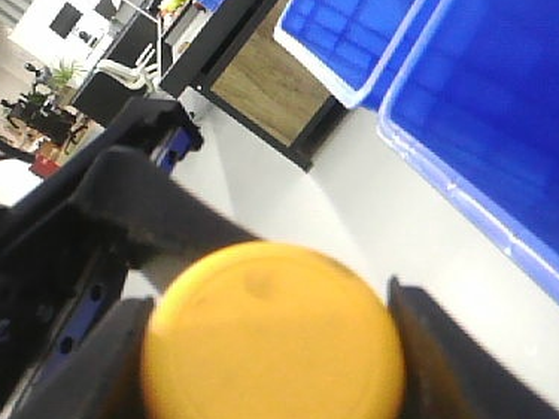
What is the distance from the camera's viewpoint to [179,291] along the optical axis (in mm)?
108

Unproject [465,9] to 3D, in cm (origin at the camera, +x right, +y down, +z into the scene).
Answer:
(12.6, -13.5, 49.1)

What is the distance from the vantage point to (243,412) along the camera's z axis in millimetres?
100

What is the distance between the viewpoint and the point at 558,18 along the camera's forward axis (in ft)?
1.654

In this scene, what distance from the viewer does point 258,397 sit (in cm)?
10.1

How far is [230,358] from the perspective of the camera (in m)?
0.103

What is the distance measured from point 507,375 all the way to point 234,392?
3.5 cm

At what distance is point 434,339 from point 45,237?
12.0 cm

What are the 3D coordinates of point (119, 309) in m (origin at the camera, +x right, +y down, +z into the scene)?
(-0.023, 0.014, 0.108)

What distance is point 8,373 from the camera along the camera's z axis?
0.592ft

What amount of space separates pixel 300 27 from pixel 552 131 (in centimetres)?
46.5

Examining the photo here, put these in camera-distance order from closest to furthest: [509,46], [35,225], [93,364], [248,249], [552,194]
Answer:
[93,364] < [248,249] < [35,225] < [509,46] < [552,194]

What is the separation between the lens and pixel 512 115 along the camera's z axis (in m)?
0.524

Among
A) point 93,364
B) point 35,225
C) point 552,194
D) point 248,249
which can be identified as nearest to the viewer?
point 93,364

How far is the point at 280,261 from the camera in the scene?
111mm

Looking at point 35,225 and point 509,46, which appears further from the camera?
point 509,46

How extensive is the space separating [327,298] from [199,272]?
0.063 feet

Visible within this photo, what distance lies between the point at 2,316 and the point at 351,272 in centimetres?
10.3

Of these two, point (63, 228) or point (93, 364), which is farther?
point (63, 228)

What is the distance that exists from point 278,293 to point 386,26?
88.8 centimetres

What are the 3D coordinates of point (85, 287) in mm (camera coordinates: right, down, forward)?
(-50, 20, 190)

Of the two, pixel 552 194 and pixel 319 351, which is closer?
pixel 319 351

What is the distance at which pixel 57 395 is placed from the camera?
8.6cm
